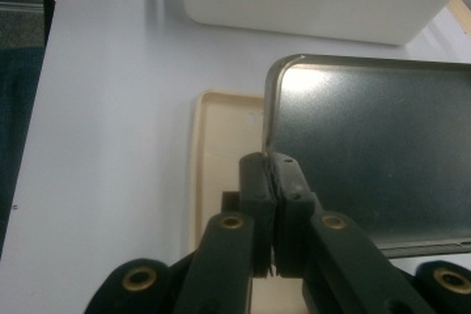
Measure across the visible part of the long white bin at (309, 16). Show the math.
Real size ≈ 24.1 cm
Edge pixels: (199, 22), (428, 22)
Size in the image = 428 − 199 = 229 px
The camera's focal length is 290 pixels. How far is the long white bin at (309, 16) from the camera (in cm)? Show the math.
Depth = focal length × real size / size in the image = 290 × 24.1 / 229 = 30.5 cm
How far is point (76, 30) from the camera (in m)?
0.24
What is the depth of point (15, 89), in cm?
24.3
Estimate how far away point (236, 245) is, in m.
0.06
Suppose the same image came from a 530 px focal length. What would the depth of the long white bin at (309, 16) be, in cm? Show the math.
Depth = focal length × real size / size in the image = 530 × 24.1 / 229 = 55.8 cm
